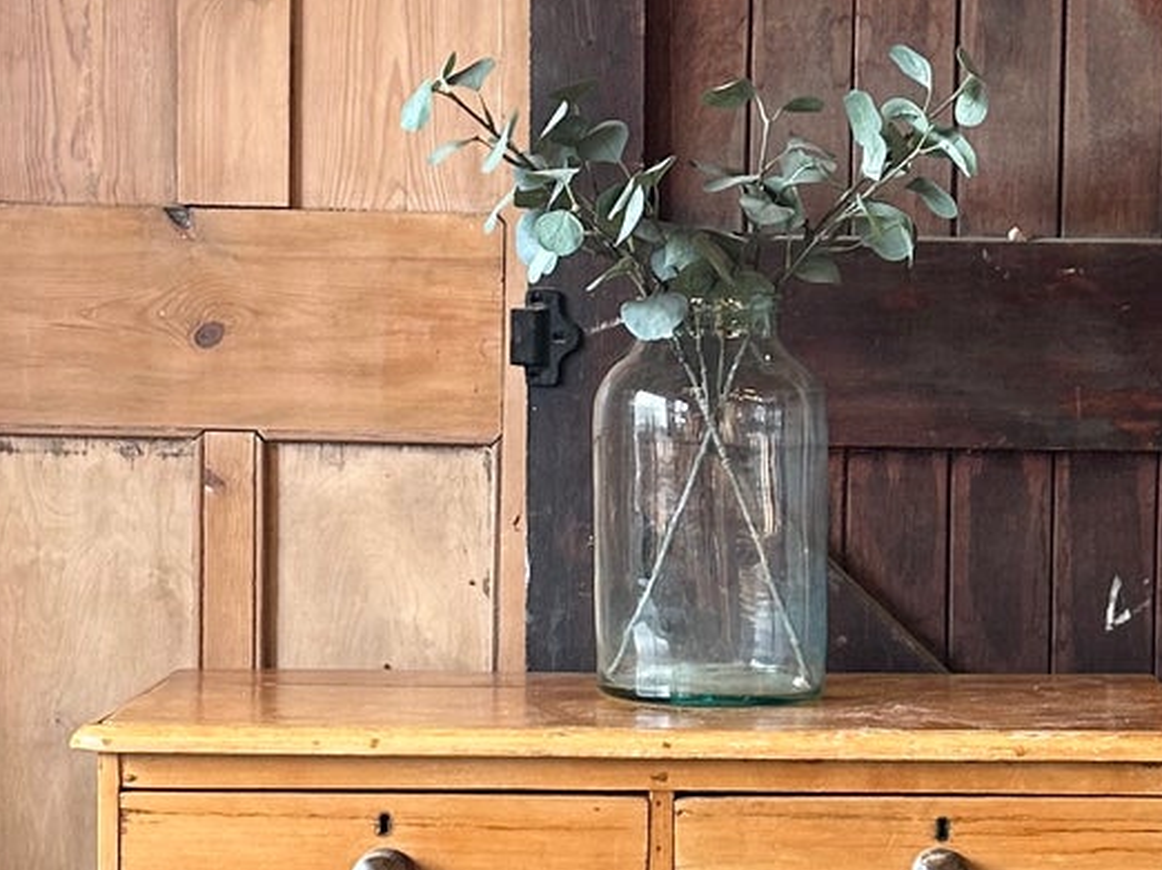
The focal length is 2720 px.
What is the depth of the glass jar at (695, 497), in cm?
259.6
